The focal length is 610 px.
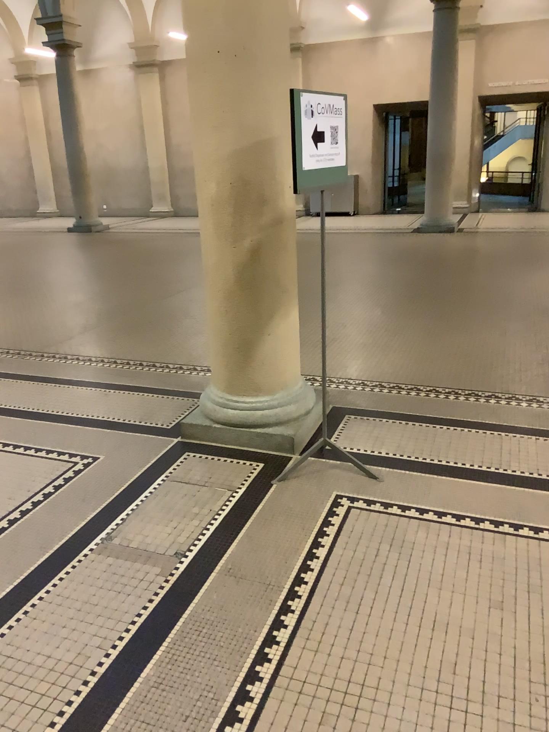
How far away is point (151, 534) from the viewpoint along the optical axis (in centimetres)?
268

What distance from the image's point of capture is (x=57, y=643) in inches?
82.0

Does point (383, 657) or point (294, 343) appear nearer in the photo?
point (383, 657)

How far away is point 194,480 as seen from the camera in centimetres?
313

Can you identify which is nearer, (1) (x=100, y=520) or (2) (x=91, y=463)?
(1) (x=100, y=520)

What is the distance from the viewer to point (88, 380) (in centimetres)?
457

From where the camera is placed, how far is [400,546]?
8.31 ft

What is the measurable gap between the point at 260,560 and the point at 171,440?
4.25 ft

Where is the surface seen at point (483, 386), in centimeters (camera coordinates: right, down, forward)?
(145, 19, 418)

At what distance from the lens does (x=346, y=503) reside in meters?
2.86

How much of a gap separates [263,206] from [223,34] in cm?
82

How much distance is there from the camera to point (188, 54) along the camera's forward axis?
296 centimetres

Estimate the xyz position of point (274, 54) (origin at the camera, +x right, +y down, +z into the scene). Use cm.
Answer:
(1, -151, 302)

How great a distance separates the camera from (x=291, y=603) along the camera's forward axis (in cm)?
223

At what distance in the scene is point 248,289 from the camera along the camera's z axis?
328 cm

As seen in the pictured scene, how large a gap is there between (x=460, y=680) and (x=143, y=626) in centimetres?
108

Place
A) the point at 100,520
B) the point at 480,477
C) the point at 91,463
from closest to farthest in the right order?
the point at 100,520 → the point at 480,477 → the point at 91,463

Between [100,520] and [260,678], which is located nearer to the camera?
[260,678]

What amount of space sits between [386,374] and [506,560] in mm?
2133

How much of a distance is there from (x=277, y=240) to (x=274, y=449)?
1142 millimetres

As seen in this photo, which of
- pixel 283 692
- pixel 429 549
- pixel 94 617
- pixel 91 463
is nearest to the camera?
pixel 283 692

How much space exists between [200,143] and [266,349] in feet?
3.74

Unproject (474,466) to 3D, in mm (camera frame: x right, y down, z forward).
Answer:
(1036, 556, 3123)
